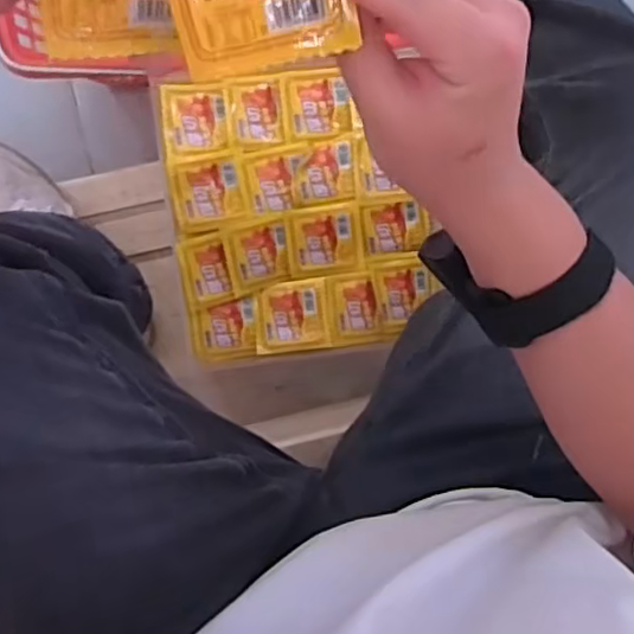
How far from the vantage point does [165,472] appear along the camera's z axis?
37.5 centimetres

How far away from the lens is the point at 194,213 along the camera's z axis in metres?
0.666

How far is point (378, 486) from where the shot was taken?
0.501m

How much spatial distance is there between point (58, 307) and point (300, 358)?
37.2 centimetres

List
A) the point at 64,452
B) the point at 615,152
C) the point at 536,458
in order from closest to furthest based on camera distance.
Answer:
the point at 64,452, the point at 536,458, the point at 615,152

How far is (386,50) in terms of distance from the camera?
11.47 inches

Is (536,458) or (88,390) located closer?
(88,390)

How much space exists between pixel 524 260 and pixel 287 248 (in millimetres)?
368

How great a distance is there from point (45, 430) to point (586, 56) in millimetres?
555

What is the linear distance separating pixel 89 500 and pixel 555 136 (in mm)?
453

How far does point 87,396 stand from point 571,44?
550 mm

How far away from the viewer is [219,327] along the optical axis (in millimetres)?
700

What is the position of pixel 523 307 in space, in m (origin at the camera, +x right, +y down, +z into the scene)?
(0.104, -0.005, 0.368)

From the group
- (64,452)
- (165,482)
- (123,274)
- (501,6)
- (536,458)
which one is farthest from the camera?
(123,274)

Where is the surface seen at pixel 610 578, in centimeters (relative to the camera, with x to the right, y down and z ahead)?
(12.3, 10.9, 30.2)

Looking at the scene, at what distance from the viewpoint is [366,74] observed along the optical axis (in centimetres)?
28.9

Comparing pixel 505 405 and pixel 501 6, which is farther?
pixel 505 405

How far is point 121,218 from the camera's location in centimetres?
77.2

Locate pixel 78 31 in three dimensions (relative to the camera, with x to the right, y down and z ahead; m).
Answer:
(-0.091, -0.109, 0.283)

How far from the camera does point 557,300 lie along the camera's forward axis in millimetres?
361

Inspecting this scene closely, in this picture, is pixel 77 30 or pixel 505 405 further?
pixel 505 405

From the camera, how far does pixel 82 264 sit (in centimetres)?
53.1

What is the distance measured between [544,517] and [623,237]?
249 millimetres
